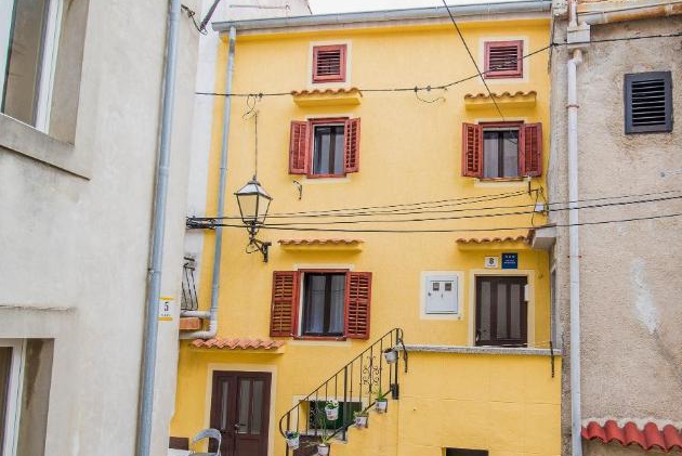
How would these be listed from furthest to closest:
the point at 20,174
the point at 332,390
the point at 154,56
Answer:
the point at 332,390
the point at 154,56
the point at 20,174

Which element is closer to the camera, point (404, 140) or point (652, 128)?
point (652, 128)

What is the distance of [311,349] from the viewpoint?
466 inches

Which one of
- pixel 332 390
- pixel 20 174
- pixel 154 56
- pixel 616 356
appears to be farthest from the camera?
pixel 332 390

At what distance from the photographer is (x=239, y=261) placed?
1269cm

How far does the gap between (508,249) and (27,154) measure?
864cm

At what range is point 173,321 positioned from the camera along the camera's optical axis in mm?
5720

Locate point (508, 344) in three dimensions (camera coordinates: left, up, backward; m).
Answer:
(-3.27, -2.28, -10.71)

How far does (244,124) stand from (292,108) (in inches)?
45.7

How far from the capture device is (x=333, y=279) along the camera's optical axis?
1222 centimetres

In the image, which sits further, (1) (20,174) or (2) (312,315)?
(2) (312,315)

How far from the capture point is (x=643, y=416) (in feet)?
25.2

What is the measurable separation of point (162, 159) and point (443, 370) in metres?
5.13

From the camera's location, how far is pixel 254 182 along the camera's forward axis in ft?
32.3

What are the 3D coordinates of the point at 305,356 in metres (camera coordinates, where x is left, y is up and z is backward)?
(0.70, -2.68, -11.82)

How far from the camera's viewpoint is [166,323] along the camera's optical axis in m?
5.62

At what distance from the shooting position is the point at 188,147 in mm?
6056

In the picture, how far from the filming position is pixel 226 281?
12.7 m

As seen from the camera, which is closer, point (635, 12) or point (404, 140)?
point (635, 12)

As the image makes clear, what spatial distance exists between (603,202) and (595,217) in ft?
0.87

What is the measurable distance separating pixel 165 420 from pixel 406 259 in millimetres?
6892

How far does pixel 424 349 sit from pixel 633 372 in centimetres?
312

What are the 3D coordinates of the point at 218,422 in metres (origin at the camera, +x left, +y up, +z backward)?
(2.56, -4.13, -12.18)
